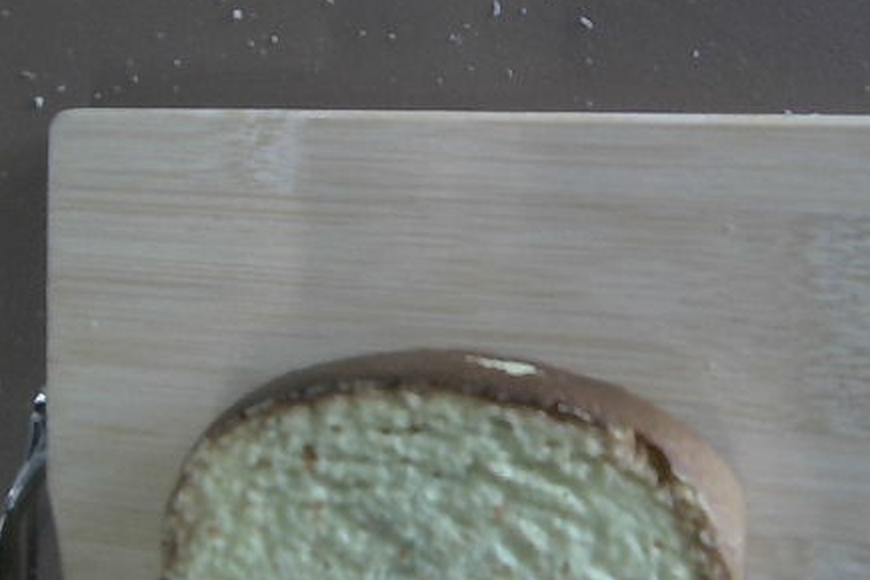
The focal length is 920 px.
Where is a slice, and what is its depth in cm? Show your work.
Pixel: (449, 523)
Opposite edges: (169, 523), (743, 523)
Span in the image = 743 - 169 = 574 px
Real span ≈ 10.2 cm
Distance from the camera = focal length · real span / span in the image = 920 · 10.2 / 574 = 16.3 cm
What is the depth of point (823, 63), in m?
0.175
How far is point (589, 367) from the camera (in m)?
0.171
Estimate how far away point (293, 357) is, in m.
0.184
